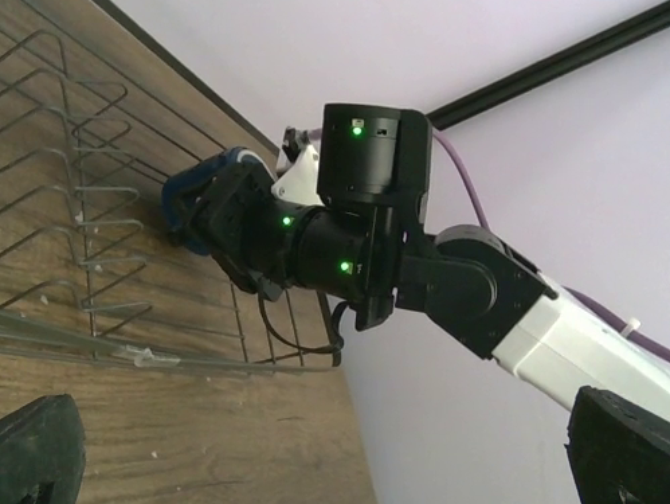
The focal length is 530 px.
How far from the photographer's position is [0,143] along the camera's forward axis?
14.82 inches

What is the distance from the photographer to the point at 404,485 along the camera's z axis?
0.794m

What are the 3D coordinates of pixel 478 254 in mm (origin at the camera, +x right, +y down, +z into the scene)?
(84, 1, 309)

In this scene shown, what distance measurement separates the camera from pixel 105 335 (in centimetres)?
40.4

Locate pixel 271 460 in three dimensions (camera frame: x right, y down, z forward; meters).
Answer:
(-0.066, 0.215, 0.550)

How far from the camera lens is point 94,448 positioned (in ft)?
1.173

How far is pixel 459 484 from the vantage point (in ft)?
2.515

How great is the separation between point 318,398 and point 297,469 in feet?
0.413

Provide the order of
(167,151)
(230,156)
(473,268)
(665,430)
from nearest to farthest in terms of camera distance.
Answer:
(665,430) < (473,268) < (230,156) < (167,151)

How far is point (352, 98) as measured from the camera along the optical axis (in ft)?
2.703

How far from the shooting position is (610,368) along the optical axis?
30.4 cm

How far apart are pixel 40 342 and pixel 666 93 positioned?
2.902ft

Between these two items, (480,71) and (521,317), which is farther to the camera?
(480,71)

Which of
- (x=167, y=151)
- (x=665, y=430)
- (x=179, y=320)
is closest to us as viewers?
(x=665, y=430)

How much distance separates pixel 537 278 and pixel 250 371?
358 mm

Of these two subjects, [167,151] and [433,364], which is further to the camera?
[433,364]

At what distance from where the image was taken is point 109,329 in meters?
0.408

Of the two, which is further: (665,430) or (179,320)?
(179,320)

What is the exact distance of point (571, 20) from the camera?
0.783 m

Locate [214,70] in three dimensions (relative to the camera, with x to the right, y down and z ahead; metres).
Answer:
(-0.163, -0.244, 0.696)

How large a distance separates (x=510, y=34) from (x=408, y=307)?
0.625m

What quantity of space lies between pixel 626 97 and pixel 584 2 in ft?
0.542

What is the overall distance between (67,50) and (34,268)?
0.798ft
